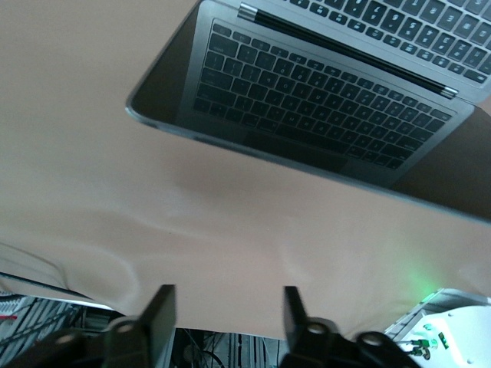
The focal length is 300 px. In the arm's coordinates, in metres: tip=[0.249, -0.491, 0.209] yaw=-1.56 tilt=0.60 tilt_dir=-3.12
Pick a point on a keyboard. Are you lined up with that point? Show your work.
Keyboard: pixel (265, 87)
Going straight down, the gripper lands at: (235, 126)
Gap right in the image ≈ 0.031 m
Gap up in the image ≈ 0.040 m
Image right, in the arm's axes = (cos(yaw), sin(yaw)) = (cos(-1.56), sin(-1.56)) = (0.011, -1.000)
Image up, in the arm's axes = (-sin(yaw), cos(yaw)) = (1.000, 0.011)
Move = gap right × image right + gap up × image up = 0.031 × (0.011, -1.000) + 0.040 × (1.000, 0.011) = (0.040, -0.031) m
New position = tip + move = (0.249, -0.491) + (0.040, -0.031) = (0.289, -0.522) m
Distance to move = √(0.040² + (-0.031)²) = 0.051 m
Lined up (within 0.02 m)? 0.051 ≥ 0.02, so no
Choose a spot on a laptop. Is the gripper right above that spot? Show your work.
Laptop: pixel (341, 90)
Going straight down, the gripper lands at: (235, 126)
Gap right in the image ≈ 0.109 m
Gap up in the image ≈ 0.036 m
Image right, in the arm's axes = (cos(yaw), sin(yaw)) = (cos(-1.56), sin(-1.56)) = (0.011, -1.000)
Image up, in the arm's axes = (-sin(yaw), cos(yaw)) = (1.000, 0.011)
Move = gap right × image right + gap up × image up = 0.109 × (0.011, -1.000) + 0.036 × (1.000, 0.011) = (0.037, -0.109) m
New position = tip + move = (0.249, -0.491) + (0.037, -0.109) = (0.286, -0.600) m
Distance to move = √(0.037² + (-0.109)²) = 0.115 m
Lined up (within 0.02 m)? 0.115 ≥ 0.02, so no
